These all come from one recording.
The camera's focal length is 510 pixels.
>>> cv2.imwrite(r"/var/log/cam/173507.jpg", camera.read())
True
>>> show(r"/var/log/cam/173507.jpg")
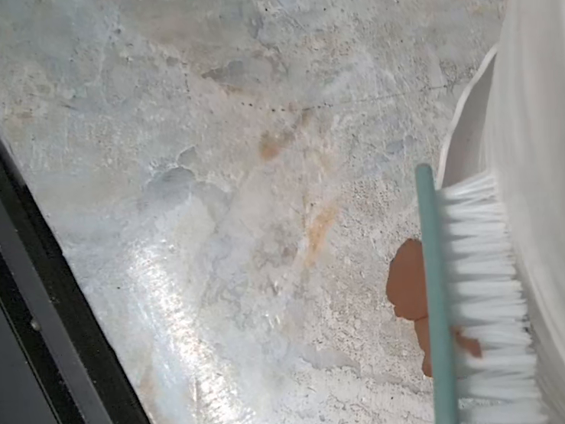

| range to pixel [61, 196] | 10 inches |
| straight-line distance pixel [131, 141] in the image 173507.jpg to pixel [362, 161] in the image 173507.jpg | 4 inches |
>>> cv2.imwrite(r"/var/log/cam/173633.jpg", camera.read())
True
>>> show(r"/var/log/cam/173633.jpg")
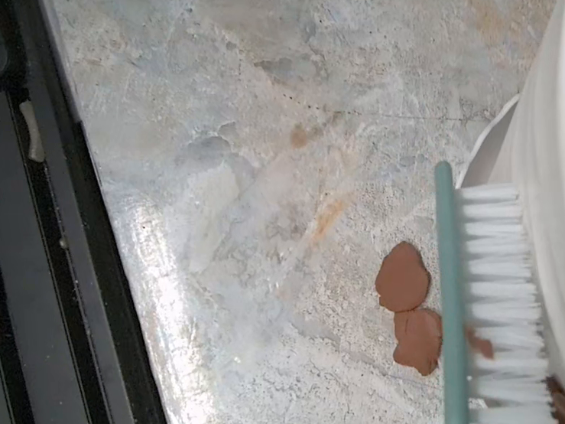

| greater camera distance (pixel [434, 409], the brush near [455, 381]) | pixel [434, 409] |
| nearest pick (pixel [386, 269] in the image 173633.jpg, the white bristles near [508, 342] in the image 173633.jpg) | the white bristles near [508, 342] in the image 173633.jpg |
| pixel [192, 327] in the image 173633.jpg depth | 10 inches |
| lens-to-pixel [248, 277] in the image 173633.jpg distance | 10 inches |
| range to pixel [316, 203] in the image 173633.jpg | 10 inches |
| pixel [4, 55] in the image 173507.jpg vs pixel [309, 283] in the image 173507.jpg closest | pixel [309, 283] in the image 173507.jpg |
